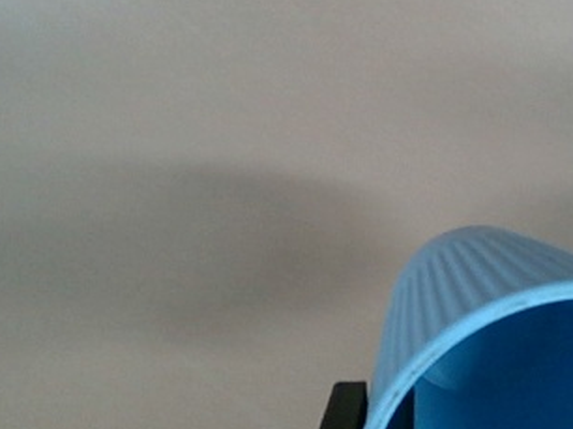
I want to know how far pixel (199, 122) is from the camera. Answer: 30.7 centimeters
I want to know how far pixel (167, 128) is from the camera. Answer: 30.9 centimeters
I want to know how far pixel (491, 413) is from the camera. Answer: 23.2 centimeters
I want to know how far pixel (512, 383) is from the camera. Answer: 23.8 centimeters
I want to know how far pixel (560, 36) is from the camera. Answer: 28.9 centimeters
